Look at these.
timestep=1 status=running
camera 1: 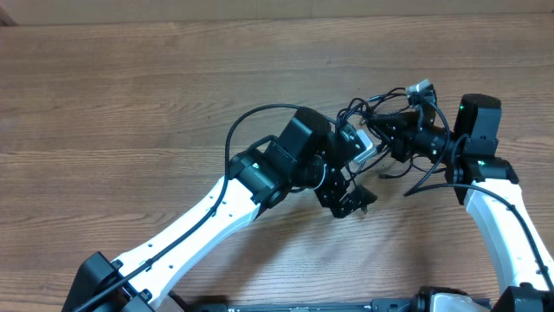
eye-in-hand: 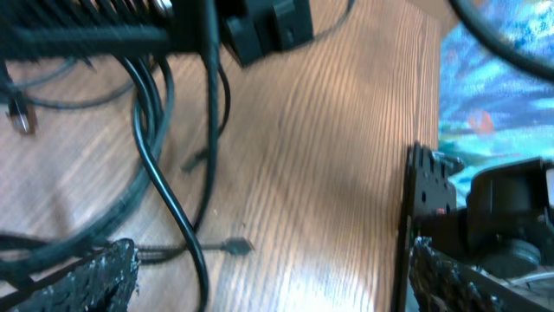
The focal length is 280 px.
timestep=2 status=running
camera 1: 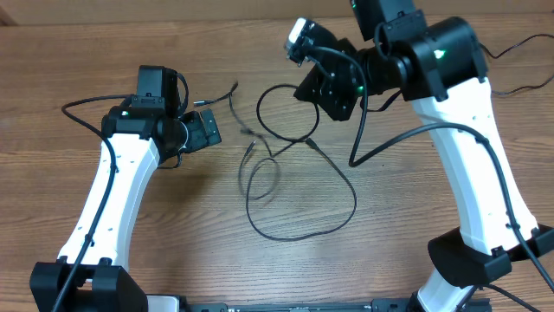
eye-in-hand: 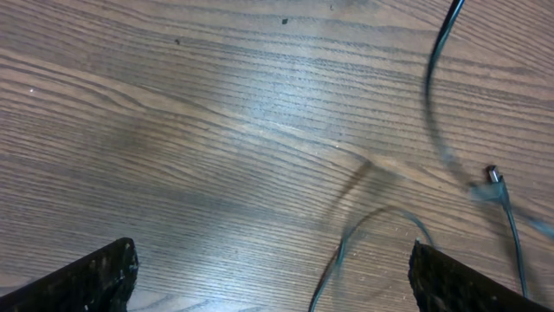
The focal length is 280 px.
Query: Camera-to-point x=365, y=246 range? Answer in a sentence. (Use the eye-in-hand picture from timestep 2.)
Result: Measured from the camera, point x=365, y=246 is 26.7 cm away.
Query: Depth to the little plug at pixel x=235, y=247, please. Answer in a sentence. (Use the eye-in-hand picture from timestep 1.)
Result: Measured from the camera, the little plug at pixel x=235, y=247 is 28.6 cm away.
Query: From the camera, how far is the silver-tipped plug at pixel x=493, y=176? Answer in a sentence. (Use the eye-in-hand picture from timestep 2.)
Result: The depth at the silver-tipped plug at pixel x=493, y=176 is 27.7 cm.
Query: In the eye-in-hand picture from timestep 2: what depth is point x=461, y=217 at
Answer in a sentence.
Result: The range from the camera to point x=461, y=217 is 28.4 cm.
